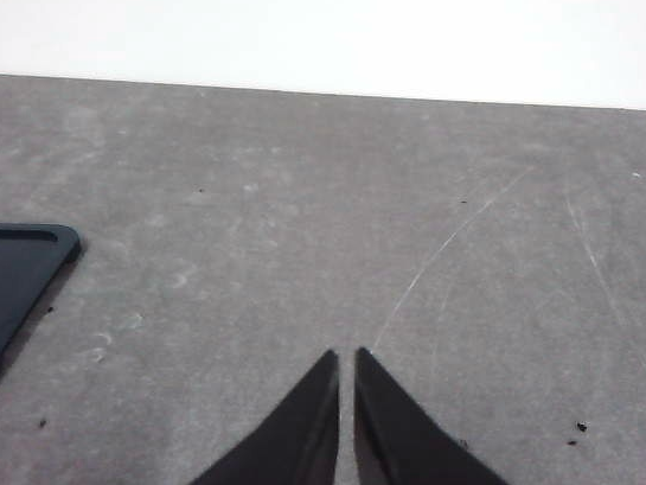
Operator: How much further away from here is pixel 121,199 than pixel 14,348, in cm? Just the number.
Robot: 14.3
Operator: Is the camera closer to pixel 616,333 than to pixel 249,244?
Robot: yes
Operator: Range to pixel 491,115, in cm? Just the number.
Robot: 67.3
Operator: How much further from the lens than pixel 142,166 is pixel 203,103, in cm? Just the number.
Robot: 15.2
Operator: Can you measure pixel 491,115 to pixel 616,333, in cm? Just the number.
Robot: 41.1
